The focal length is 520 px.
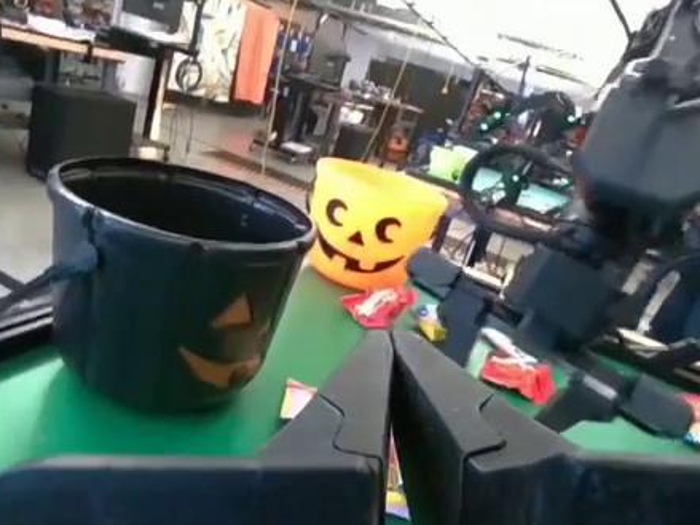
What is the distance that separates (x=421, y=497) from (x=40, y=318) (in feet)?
1.239

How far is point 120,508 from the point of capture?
3.6 centimetres

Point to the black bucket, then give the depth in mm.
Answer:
(177, 276), 279 mm

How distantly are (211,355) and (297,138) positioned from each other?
4.598 m

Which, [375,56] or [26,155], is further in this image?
[375,56]

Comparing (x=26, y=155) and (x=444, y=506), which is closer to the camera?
(x=444, y=506)

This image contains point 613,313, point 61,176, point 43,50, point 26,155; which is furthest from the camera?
point 26,155

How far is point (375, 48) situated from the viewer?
4523mm

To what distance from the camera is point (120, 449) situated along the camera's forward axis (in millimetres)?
305

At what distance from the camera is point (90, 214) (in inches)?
10.61

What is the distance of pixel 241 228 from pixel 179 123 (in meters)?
4.386

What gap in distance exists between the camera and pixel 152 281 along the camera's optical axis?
10.99 inches

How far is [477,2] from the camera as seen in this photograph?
14.051 feet

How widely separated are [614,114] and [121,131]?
3615 millimetres

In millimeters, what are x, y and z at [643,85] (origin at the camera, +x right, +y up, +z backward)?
(149, 90, -262)

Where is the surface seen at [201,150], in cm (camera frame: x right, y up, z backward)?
(-123.2, 92.5, -427.6)

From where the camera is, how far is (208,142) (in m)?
4.430

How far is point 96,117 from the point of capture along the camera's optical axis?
125.74 inches
